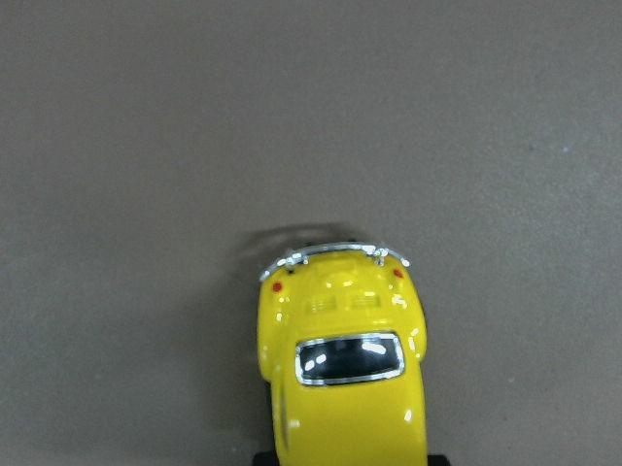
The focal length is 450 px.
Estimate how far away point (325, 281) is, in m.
0.115
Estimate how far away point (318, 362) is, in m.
0.107
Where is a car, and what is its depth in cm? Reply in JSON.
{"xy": [342, 335], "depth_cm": 10.8}
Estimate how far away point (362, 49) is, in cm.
12.1
